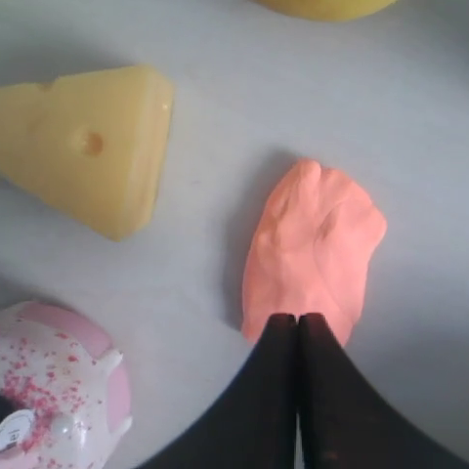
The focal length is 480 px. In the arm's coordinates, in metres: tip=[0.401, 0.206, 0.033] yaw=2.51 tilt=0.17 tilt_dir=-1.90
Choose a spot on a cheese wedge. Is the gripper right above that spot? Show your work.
Cheese wedge: pixel (84, 143)
Spot straight below the gripper: (302, 284)
Gap right in the picture ≈ -0.068 m
Gap up in the picture ≈ 0.047 m
Picture right, in the arm's axes = (cos(yaw), sin(yaw)) = (cos(2.51), sin(2.51)) = (-0.807, 0.590)
Picture up, in the arm's axes = (-sin(yaw), cos(yaw)) = (-0.590, -0.807)
Move = gap right × picture right + gap up × picture up = -0.068 × (-0.807, 0.590) + 0.047 × (-0.590, -0.807) = (0.027, -0.078) m
New position = tip + move = (0.401, 0.206) + (0.027, -0.078) = (0.428, 0.128) m
Distance to move = √(0.027² + (-0.078)²) = 0.083 m
Lined up (within 0.02 m)? 0.083 ≥ 0.02, so no
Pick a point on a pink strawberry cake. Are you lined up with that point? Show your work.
Pink strawberry cake: pixel (40, 381)
Spot straight below the gripper: (302, 284)
Gap right in the picture ≈ -0.079 m
Gap up in the picture ≈ -0.026 m
Picture right, in the arm's axes = (cos(yaw), sin(yaw)) = (cos(2.51), sin(2.51)) = (-0.807, 0.590)
Picture up, in the arm's axes = (-sin(yaw), cos(yaw)) = (-0.590, -0.807)
Move = gap right × picture right + gap up × picture up = -0.079 × (-0.807, 0.590) + (-0.026) × (-0.590, -0.807) = (0.079, -0.026) m
New position = tip + move = (0.401, 0.206) + (0.079, -0.026) = (0.480, 0.180) m
Distance to move = √(0.079² + (-0.026)²) = 0.083 m
Lined up (within 0.02 m)? 0.083 ≥ 0.02, so no
